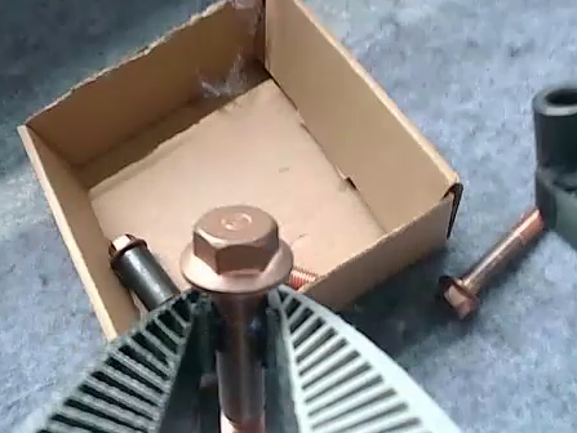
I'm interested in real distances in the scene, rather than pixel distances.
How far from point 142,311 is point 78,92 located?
114mm

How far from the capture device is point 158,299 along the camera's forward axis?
267mm

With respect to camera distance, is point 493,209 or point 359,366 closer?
point 359,366

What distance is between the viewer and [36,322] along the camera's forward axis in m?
0.292

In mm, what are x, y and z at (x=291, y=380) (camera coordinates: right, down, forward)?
(0, 27, 97)

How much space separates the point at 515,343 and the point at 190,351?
0.609ft

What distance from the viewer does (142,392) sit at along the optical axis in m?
0.094

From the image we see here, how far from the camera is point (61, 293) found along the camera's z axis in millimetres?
297

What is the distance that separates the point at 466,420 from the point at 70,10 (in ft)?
1.120

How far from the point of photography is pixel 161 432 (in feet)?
0.295

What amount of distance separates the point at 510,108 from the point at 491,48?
39 mm

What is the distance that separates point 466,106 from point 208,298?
0.226 m

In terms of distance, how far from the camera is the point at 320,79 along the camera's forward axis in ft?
0.935

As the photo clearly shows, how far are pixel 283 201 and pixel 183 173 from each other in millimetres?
59

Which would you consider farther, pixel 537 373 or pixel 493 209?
pixel 493 209

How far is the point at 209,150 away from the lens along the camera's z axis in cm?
31.7

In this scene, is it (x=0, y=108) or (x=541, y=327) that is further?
(x=0, y=108)

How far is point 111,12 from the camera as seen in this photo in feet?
1.237

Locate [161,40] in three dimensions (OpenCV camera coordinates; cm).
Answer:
(-6.4, -8.9, 29.0)

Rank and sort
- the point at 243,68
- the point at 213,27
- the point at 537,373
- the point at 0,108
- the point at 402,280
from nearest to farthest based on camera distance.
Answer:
the point at 537,373 < the point at 402,280 < the point at 213,27 < the point at 243,68 < the point at 0,108

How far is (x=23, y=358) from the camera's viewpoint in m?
0.284

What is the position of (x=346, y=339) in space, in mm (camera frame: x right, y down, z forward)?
(10, 22, 104)

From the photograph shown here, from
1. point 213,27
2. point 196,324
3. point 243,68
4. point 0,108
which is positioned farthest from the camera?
point 0,108
